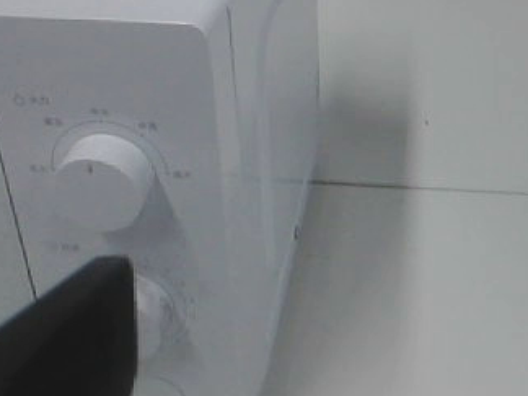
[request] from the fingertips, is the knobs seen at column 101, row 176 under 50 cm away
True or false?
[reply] True
